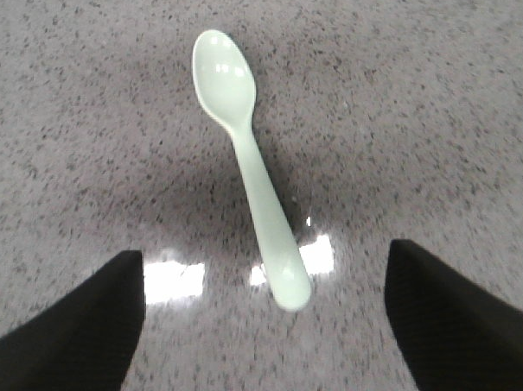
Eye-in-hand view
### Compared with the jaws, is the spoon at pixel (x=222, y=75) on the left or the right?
left

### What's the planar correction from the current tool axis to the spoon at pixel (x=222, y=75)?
You'd move 2.1 centimeters to the left and 3.2 centimeters up.

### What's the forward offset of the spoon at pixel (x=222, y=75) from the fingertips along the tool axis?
Still 13.4 centimeters.

